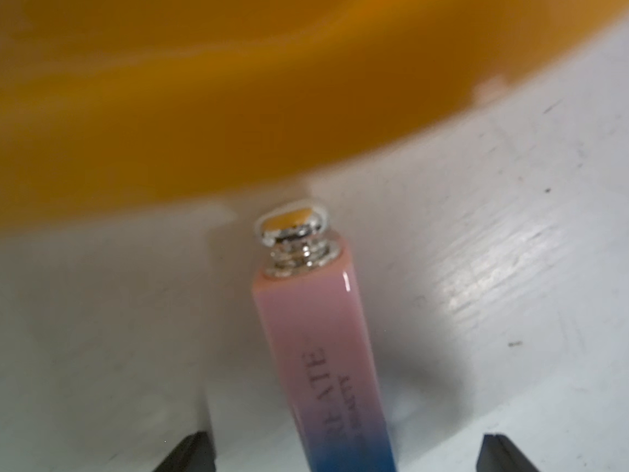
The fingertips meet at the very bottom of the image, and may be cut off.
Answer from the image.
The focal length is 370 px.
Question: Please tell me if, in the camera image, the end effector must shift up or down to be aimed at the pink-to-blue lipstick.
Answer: up

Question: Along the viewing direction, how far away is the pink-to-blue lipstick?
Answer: 7.8 centimeters

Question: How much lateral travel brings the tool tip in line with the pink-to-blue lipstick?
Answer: left by 0.6 centimeters

